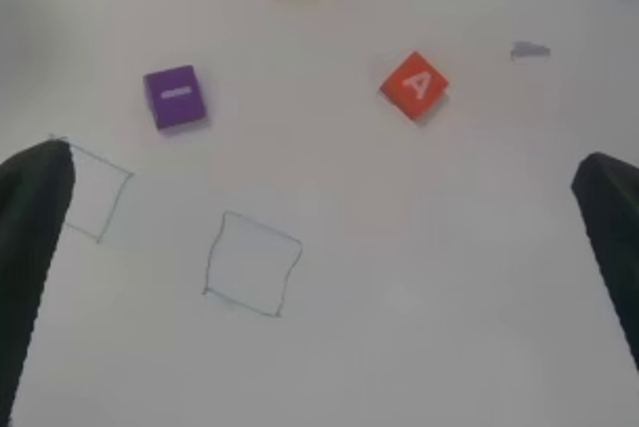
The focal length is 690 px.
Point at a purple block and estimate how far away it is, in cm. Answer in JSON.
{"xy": [171, 85], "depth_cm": 39.8}
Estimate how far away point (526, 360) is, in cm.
41.5
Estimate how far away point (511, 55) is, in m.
0.453
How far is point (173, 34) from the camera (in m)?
0.421
